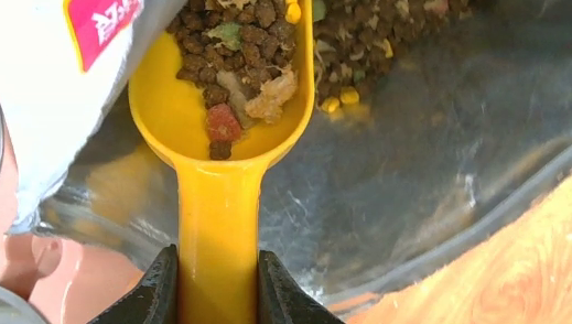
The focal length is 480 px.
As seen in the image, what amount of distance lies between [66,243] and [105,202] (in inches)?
4.86

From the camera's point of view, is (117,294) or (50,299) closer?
(50,299)

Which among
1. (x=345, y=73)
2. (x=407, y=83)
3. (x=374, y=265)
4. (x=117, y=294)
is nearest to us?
(x=374, y=265)

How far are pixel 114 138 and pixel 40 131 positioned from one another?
0.079ft

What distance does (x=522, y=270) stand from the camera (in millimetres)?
277

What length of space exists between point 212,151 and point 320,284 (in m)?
0.078

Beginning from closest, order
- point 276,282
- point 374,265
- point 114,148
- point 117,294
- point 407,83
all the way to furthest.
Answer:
point 276,282 → point 114,148 → point 374,265 → point 407,83 → point 117,294

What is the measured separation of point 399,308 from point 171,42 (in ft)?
0.665

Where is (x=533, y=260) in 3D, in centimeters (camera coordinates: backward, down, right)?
(-27.7, 5.5, 13.6)

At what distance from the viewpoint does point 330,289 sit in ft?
0.598

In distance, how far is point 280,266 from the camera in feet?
0.413

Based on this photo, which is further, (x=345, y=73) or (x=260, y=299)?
(x=345, y=73)

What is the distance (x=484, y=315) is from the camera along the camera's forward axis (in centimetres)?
27.5

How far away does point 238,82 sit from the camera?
5.81 inches

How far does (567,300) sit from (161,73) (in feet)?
0.828

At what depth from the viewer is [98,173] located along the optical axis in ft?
0.462

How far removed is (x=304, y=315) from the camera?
0.303 ft

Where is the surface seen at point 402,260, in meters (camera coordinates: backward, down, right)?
(-0.170, 0.035, 0.040)

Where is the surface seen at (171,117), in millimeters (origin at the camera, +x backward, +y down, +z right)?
(-138, -13, -34)

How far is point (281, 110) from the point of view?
0.144 m

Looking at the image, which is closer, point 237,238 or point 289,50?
point 237,238

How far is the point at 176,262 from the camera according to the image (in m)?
0.123
